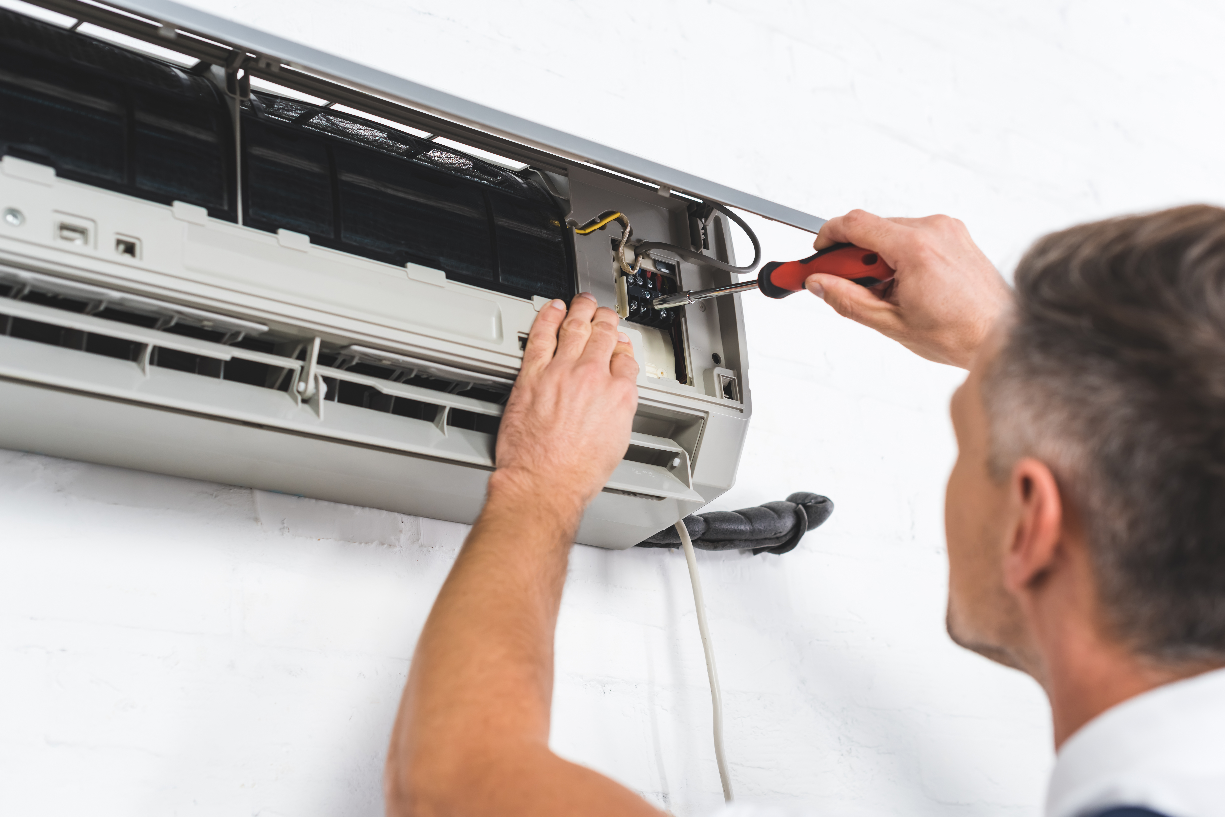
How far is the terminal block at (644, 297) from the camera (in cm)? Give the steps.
Endpoints: (653, 271), (654, 327)
Actual size ≈ 4.2 cm
Size in pixels = sqrt((654 - 653)^2 + (327 - 271)^2) = 56 px
Focal length ≈ 1700 px
Depth = focal length * actual size / size in pixels = 1700 * 4.2 / 56 = 127.5 cm
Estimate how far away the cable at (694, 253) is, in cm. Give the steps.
Endpoints: (635, 247), (755, 269)
Actual size ≈ 9.1 cm
Size in pixels = sqrt((755 - 635)^2 + (269 - 247)^2) = 122 px
Depth = focal length * actual size / size in pixels = 1700 * 9.1 / 122 = 126.8 cm
